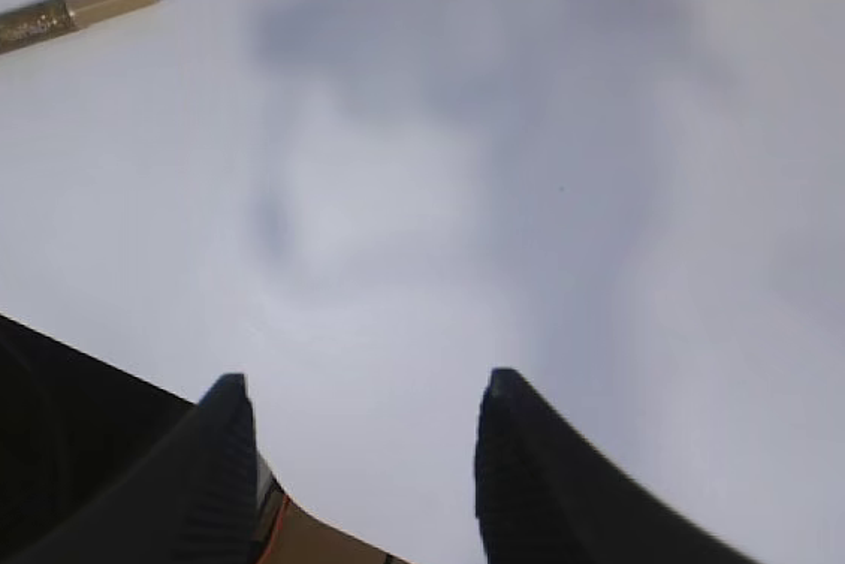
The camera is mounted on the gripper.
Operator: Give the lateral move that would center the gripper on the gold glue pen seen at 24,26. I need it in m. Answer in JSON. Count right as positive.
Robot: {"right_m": -0.123}
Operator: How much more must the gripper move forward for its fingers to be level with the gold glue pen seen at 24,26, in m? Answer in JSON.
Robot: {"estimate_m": 0.191}
